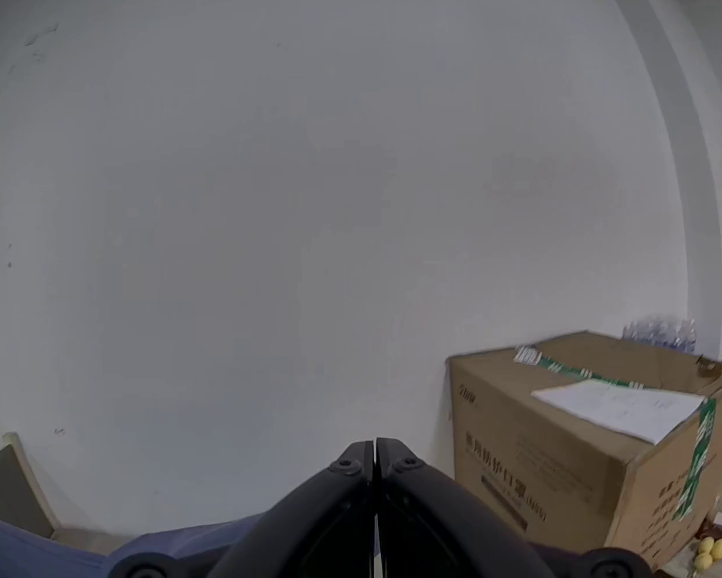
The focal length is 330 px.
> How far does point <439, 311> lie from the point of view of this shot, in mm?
900 millimeters
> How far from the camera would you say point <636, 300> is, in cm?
101.9 centimeters
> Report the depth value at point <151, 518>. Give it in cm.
72.0 centimeters
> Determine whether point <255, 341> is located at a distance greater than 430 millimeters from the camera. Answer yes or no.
Yes
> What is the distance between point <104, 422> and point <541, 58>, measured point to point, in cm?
178.9 centimeters
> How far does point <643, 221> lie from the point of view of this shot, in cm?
98.3 centimeters
